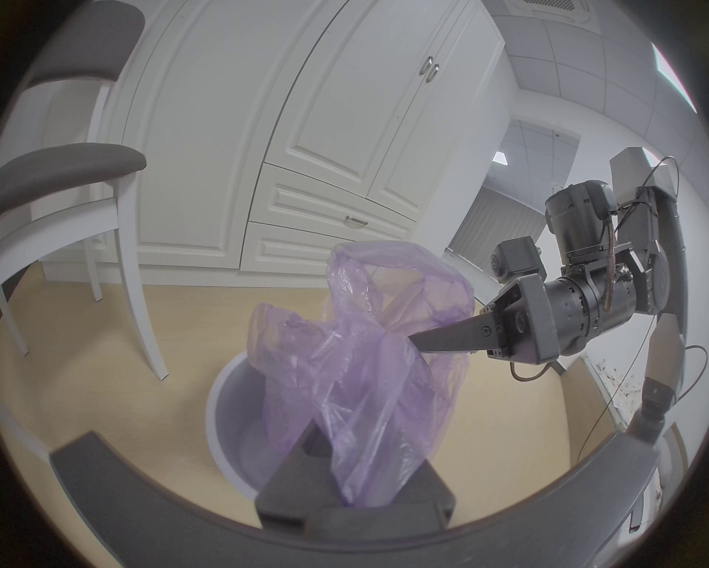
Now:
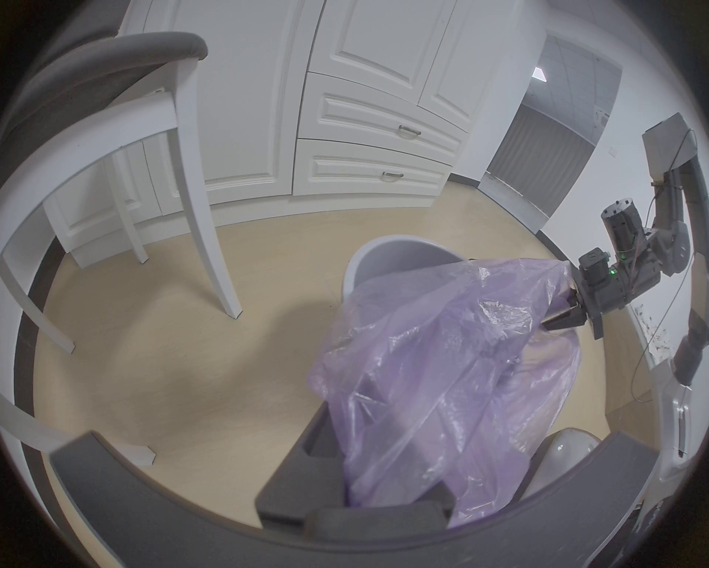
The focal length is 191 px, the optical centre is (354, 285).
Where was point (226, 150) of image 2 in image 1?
[184, 221]
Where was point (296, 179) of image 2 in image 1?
[244, 256]
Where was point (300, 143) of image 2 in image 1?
[250, 226]
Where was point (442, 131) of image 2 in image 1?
[390, 221]
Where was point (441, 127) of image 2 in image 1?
[388, 217]
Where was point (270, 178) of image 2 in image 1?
[220, 252]
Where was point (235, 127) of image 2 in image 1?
[195, 203]
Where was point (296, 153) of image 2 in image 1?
[246, 233]
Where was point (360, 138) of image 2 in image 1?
[307, 226]
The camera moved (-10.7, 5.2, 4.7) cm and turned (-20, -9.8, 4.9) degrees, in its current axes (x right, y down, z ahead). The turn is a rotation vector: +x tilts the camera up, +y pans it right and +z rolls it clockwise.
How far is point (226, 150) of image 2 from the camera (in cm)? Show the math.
In image 1: (184, 221)
Lens distortion: too large to triangulate
Estimated depth ≈ 36.6 cm
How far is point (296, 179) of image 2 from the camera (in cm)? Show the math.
In image 1: (244, 256)
Lens distortion: too large to triangulate
Estimated depth ≈ 53.6 cm
